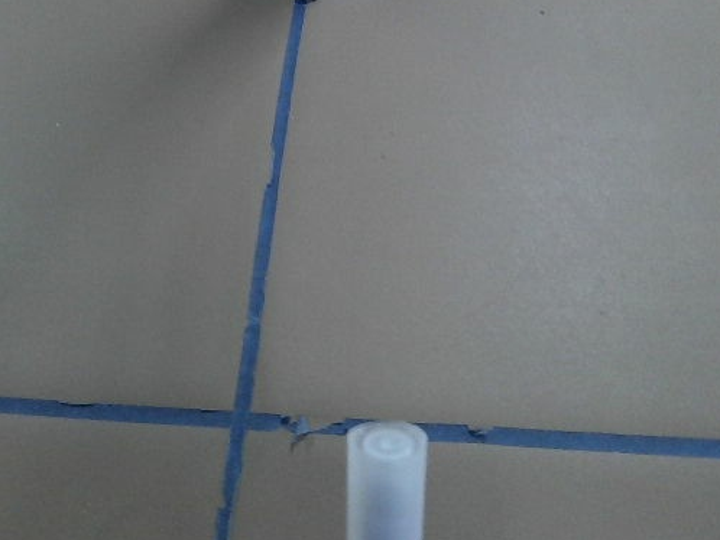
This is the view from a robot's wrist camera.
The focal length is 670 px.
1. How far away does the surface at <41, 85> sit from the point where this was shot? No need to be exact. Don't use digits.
Fifty-one centimetres
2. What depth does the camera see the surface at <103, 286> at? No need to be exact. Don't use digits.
Forty-two centimetres
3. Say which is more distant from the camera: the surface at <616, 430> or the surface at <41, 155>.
The surface at <41, 155>
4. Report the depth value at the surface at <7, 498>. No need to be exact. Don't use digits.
Thirty-six centimetres
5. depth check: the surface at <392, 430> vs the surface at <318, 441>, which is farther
The surface at <318, 441>
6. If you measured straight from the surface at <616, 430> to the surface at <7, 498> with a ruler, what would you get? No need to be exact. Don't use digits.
Thirty-three centimetres
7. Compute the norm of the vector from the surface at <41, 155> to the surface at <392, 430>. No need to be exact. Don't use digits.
Forty-three centimetres
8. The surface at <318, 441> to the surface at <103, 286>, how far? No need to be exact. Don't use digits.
Seventeen centimetres
